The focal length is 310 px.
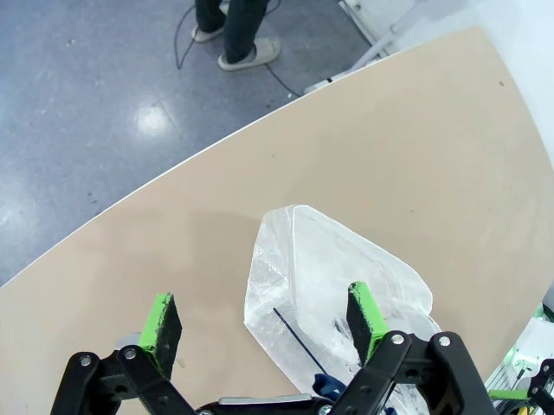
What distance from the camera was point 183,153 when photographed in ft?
3.90

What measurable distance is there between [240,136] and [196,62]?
42.30 inches

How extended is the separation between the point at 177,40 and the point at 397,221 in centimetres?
128.3

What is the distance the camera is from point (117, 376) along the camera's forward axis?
0.276 feet

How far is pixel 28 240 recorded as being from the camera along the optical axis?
40.14 inches

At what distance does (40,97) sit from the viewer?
3.435ft

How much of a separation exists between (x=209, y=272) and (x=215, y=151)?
13.7 centimetres

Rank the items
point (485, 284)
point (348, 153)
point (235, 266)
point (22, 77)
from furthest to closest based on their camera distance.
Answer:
point (22, 77)
point (485, 284)
point (348, 153)
point (235, 266)

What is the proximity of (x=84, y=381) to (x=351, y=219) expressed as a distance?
1.146ft

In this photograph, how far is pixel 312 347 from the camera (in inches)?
14.24

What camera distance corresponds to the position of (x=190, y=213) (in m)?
0.34

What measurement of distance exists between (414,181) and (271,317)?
0.879 ft

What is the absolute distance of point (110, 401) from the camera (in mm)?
85

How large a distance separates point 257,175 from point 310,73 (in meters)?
1.17

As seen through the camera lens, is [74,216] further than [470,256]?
Yes

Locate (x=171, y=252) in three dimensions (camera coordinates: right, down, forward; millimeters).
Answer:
(-116, 44, 331)

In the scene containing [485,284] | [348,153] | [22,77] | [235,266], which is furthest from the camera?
[22,77]

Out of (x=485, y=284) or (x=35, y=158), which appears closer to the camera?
(x=485, y=284)

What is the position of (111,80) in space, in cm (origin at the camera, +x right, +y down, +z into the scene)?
(-70.7, -55.9, 112.9)

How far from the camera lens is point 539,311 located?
25.79 inches

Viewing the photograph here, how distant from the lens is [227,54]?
1.19 metres

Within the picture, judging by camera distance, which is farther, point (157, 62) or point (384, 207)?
point (157, 62)

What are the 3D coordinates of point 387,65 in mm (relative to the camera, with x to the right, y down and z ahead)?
(167, -223, 421)
